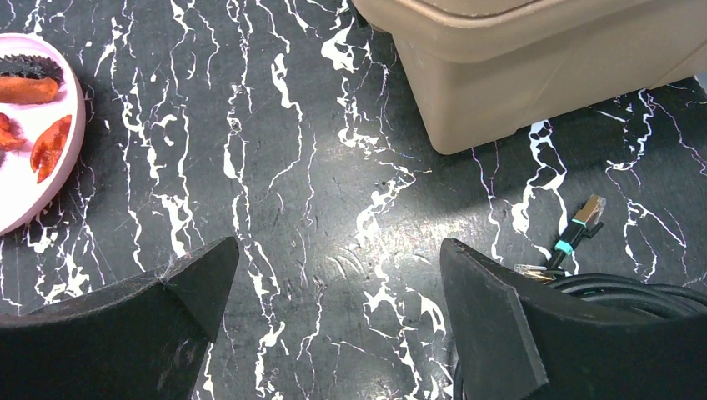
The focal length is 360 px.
Relative to the gripper's fingertips, the more distant of the large tan toolbox at (511, 62) and the pink plate at (25, 195) is the pink plate.
Horizontally in the image, the large tan toolbox at (511, 62) is, relative to the orange-red food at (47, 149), to the right.
the large tan toolbox at (511, 62) is the destination; in depth from the camera, the orange-red food goes closer
For the large tan toolbox at (511, 62) versus the orange-red food in the camera frame, the vertical direction is up.
